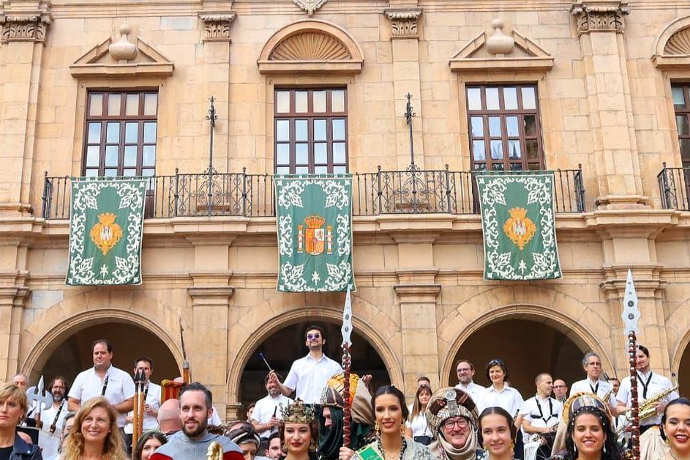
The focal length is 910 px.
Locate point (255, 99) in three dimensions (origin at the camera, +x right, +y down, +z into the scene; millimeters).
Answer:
(-1527, -2195, 15184)

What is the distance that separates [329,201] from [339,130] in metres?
1.69

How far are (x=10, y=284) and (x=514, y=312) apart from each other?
25.8ft

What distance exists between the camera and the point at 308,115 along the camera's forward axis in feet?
50.3

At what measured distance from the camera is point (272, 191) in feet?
48.0

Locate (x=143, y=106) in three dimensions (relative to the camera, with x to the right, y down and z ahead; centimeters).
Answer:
(-347, -211, 1530)

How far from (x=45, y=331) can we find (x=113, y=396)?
4.00 metres

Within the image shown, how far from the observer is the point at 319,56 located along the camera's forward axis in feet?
50.9

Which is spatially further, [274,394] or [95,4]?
[95,4]

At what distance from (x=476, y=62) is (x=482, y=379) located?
5415mm

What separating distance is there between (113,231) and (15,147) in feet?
7.57

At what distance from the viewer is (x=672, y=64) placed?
1563 cm

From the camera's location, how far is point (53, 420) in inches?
401

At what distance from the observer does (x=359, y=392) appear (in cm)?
611

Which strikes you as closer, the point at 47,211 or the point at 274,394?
the point at 274,394

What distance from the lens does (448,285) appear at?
14440 mm

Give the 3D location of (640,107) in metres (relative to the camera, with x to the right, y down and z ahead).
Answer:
(4.93, -2.06, 15.46)

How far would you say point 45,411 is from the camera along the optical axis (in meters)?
10.6

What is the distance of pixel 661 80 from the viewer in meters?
15.7

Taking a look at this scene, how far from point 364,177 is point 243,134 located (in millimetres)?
2138
